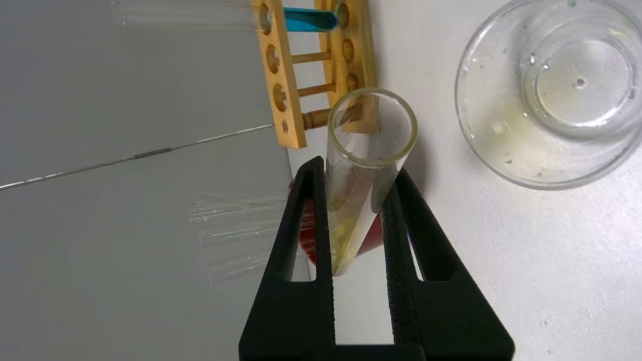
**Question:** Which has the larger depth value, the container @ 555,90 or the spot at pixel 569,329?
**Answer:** the spot at pixel 569,329

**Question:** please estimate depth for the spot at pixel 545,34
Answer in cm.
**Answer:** ~18.7 centimetres

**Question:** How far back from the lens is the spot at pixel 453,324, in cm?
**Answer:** ~7.0 centimetres

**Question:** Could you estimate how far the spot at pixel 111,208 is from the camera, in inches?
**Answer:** ~16.7 inches

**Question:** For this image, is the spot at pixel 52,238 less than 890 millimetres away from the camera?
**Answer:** yes

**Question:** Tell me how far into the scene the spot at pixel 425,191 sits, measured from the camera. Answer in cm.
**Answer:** ~30.1 centimetres

